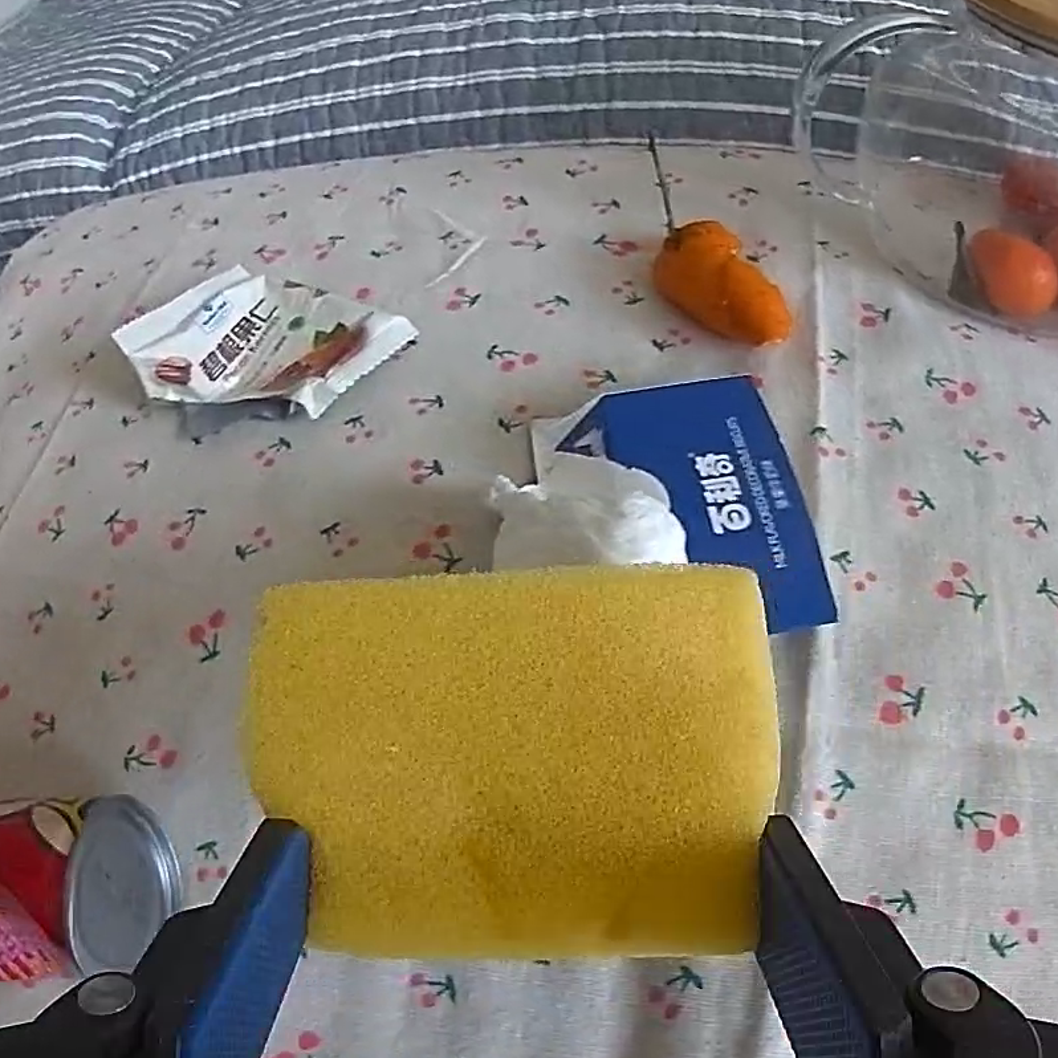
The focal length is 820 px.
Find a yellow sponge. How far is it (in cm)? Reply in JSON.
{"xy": [527, 765], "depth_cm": 11.3}
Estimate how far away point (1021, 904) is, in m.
0.168
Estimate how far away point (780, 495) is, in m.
0.206
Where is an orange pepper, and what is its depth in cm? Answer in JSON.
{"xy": [704, 275], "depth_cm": 25.9}
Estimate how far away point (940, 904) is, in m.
0.171
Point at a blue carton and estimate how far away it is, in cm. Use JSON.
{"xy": [704, 435], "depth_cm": 22.2}
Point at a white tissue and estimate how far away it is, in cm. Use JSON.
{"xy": [593, 508], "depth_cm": 17.9}
